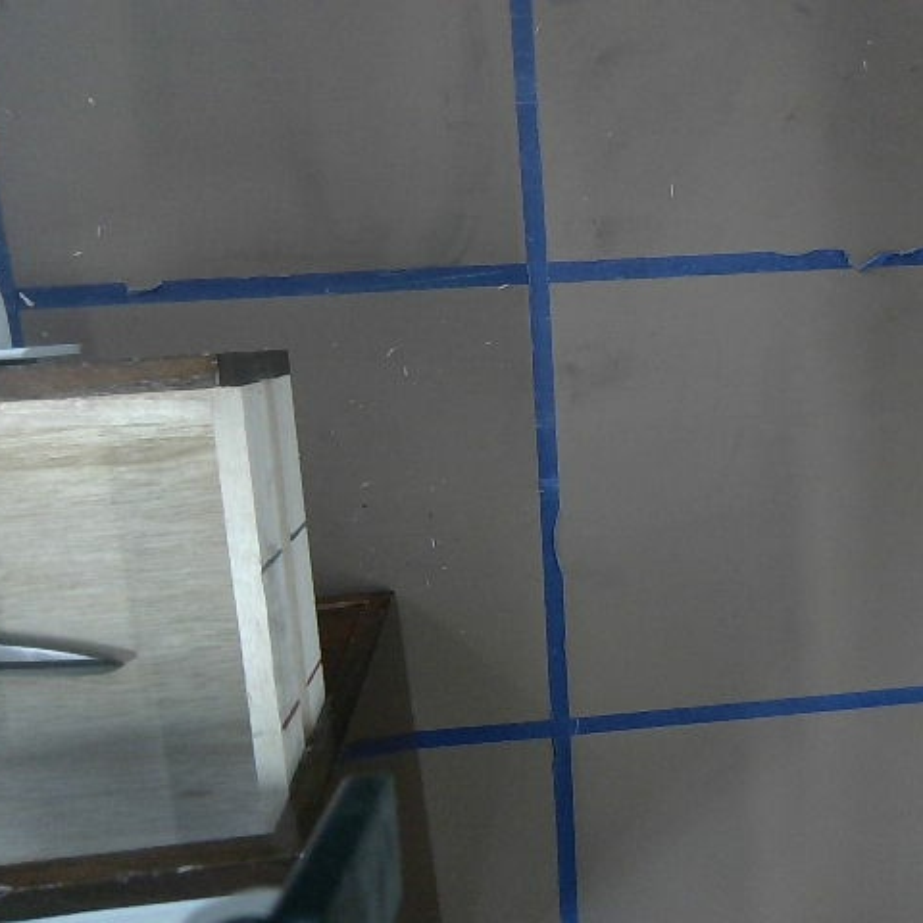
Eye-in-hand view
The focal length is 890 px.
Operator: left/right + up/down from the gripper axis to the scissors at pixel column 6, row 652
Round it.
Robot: left: 9 in, down: 1 in
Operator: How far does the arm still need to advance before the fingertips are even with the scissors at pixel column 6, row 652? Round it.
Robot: 6 in
